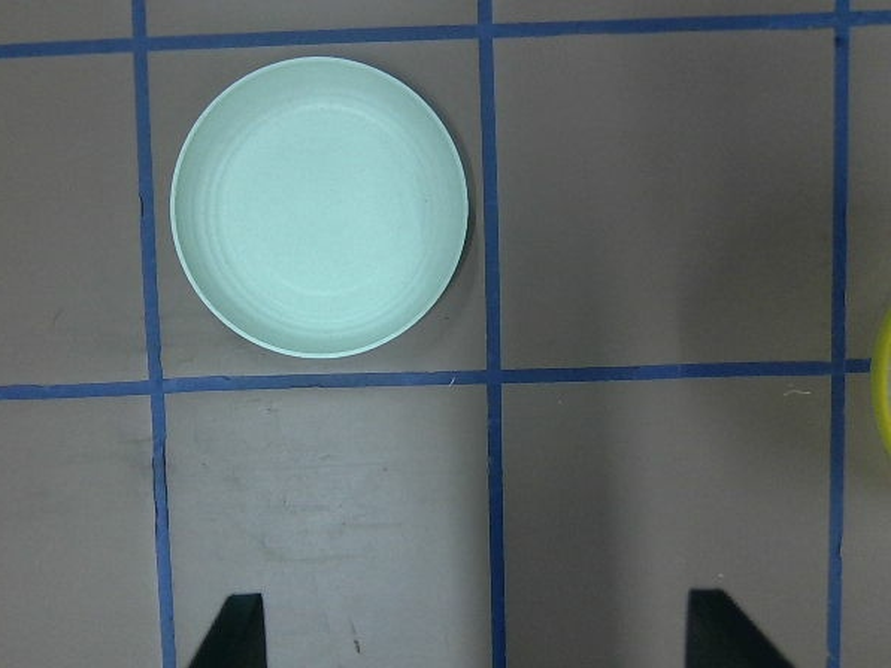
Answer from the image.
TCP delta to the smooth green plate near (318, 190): left: 82 mm, up: 142 mm and forward: 339 mm
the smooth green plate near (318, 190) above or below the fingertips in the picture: above
